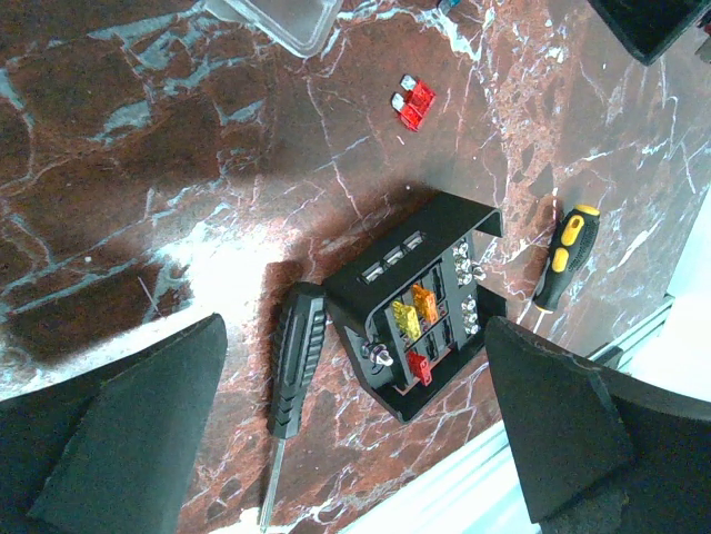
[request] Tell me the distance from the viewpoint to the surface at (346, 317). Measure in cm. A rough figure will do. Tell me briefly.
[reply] Approximately 18 cm.
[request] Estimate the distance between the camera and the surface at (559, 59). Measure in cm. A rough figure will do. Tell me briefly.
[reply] I'd say 24 cm.
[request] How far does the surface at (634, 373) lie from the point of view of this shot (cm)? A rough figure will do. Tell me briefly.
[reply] Depth: 69 cm.
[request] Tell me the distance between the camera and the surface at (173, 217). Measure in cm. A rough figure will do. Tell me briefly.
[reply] 14 cm or so.
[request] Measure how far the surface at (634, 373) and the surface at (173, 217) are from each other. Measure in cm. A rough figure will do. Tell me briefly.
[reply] Best guess: 76 cm.
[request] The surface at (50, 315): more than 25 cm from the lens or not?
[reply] no
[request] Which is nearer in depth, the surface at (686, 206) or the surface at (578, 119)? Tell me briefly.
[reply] The surface at (578, 119) is closer to the camera.
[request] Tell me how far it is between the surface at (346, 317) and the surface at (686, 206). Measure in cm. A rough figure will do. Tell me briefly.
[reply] Somewhere around 54 cm.
